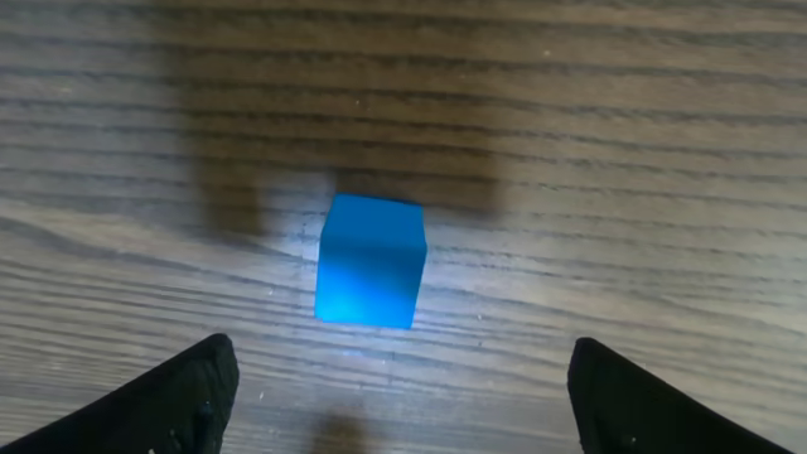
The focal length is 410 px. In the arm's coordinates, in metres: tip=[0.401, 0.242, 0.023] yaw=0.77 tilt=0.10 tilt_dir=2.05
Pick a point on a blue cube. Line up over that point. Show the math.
Blue cube: at (373, 237)
Going straight down, the gripper lands at: (402, 331)
Error right in the image ≈ -0.007 m
Error up in the image ≈ 0.025 m
Image right, in the arm's axes = (cos(yaw), sin(yaw)) = (cos(0.77), sin(0.77)) = (0.718, 0.696)
Image up, in the arm's axes = (-sin(yaw), cos(yaw)) = (-0.696, 0.718)
Move = error right × image right + error up × image up = -0.007 × (0.718, 0.696) + 0.025 × (-0.696, 0.718) = (-0.022, 0.013) m
Target = tip + move = (0.401, 0.242) + (-0.022, 0.013) = (0.379, 0.255) m
Length of the move = √((-0.022)² + 0.013²) = 0.026 m
Already lined up (within 0.02 m)? 0.026 ≥ 0.02, so no
